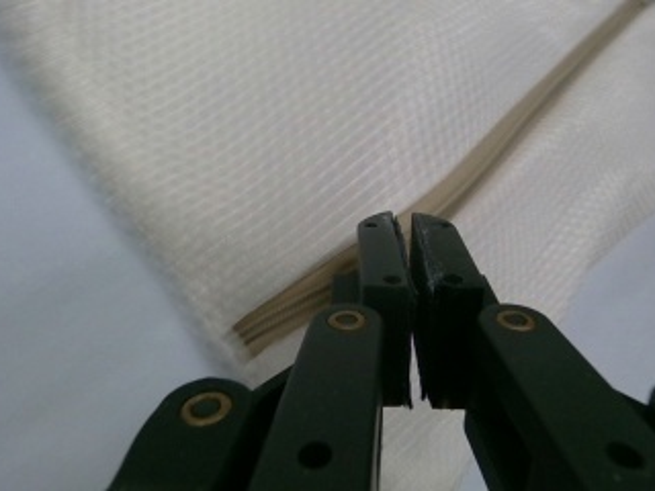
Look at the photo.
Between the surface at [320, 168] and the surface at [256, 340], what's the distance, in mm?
64 mm.
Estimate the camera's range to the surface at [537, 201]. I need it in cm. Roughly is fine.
20 cm.
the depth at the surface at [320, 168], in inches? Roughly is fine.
6 in.
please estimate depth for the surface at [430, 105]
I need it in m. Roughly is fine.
0.19 m.
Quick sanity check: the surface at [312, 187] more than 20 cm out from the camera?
Nope.
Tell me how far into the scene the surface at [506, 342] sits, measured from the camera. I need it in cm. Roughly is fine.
6 cm.
